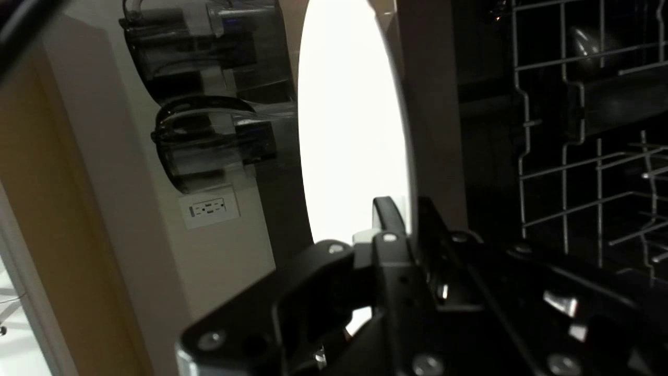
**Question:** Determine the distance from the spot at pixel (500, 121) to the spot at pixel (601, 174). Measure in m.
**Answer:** 0.15 m

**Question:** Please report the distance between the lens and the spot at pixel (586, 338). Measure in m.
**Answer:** 0.10 m

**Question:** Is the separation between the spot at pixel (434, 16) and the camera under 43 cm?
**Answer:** yes

